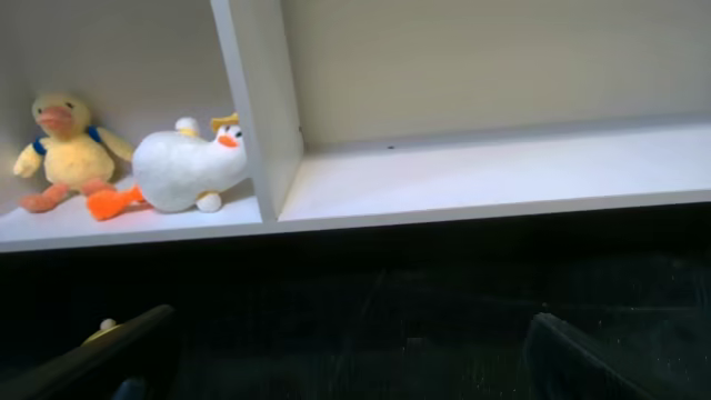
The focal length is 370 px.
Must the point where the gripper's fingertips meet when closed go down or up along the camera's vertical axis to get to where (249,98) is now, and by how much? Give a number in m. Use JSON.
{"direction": "up", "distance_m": 0.111}

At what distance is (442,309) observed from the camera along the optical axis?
32.2cm

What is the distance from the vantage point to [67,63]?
423 mm

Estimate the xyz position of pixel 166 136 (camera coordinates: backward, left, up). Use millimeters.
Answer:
(-338, 175, 63)

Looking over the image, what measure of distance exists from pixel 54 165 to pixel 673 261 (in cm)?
64.2

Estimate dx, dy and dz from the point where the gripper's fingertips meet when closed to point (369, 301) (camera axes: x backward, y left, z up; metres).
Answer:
(-0.239, -0.014, -0.061)

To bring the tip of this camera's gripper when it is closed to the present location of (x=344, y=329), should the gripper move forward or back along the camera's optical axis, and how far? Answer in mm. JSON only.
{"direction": "forward", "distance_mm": 213}

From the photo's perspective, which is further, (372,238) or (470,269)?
(372,238)

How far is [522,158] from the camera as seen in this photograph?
15.17 inches

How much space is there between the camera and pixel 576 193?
30.5 cm

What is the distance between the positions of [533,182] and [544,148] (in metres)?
0.096

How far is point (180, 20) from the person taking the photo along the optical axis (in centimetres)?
40.5

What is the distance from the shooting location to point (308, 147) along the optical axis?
1.564ft

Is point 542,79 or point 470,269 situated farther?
point 542,79

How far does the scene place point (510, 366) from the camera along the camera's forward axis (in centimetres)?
26.7

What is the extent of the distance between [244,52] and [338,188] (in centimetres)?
14.8

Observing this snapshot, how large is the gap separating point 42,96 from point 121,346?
458 mm

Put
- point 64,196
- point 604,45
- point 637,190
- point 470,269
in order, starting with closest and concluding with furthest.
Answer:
point 637,190, point 470,269, point 64,196, point 604,45

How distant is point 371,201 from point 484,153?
6.27 inches

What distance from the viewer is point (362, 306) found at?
334 mm

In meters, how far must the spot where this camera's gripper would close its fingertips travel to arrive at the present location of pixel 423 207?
0.223

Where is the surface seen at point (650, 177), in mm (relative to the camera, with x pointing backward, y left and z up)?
(-321, -264, 23)

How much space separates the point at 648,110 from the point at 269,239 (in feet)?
1.655

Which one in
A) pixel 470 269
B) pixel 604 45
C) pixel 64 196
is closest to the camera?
pixel 470 269

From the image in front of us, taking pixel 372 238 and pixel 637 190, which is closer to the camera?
pixel 637 190

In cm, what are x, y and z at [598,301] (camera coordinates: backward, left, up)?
(-31.1, -21.1, -8.5)

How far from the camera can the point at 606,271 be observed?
1.120 ft
